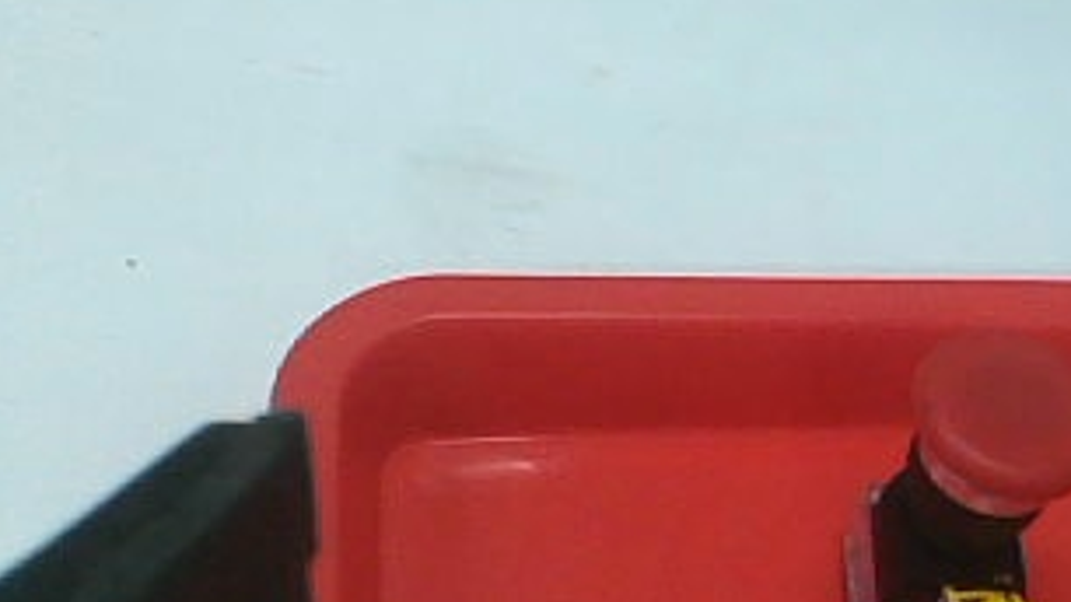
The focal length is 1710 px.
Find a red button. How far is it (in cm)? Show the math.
Position in the image: (1006, 411)
Endpoints: (1008, 334), (1008, 516)
Span in the image = 516 - 334 = 182 px
Physical span ≈ 3.7 cm
Depth = focal length * physical span / span in the image = 1710 * 3.7 / 182 = 34.8 cm
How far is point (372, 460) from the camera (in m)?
0.379
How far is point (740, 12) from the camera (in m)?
0.532
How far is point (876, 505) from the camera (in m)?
0.366
